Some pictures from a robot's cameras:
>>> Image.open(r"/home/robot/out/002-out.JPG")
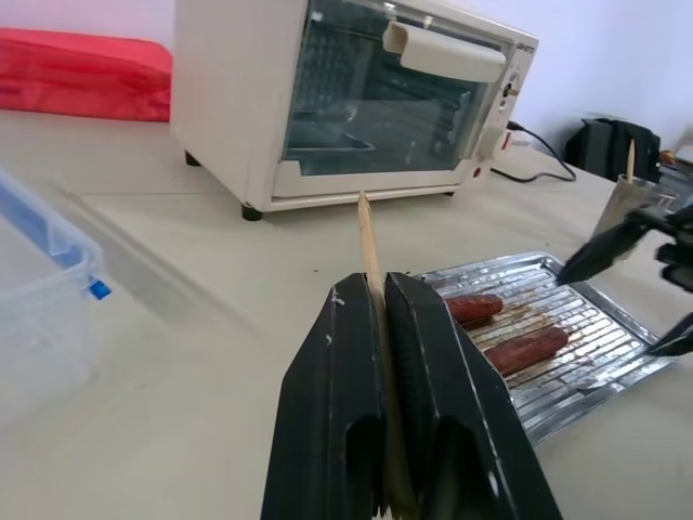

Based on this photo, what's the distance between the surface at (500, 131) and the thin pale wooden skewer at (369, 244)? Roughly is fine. 17 inches
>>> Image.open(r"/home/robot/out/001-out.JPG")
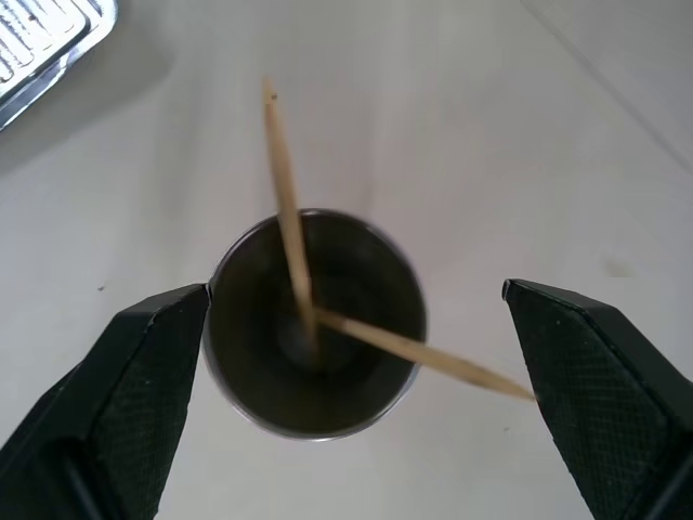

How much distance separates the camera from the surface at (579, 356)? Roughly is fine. 3 inches
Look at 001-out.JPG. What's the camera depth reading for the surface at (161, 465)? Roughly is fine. 3 inches
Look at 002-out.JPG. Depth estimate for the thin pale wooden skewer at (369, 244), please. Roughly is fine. 5 inches
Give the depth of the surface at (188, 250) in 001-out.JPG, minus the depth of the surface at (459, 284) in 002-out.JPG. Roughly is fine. -5 inches
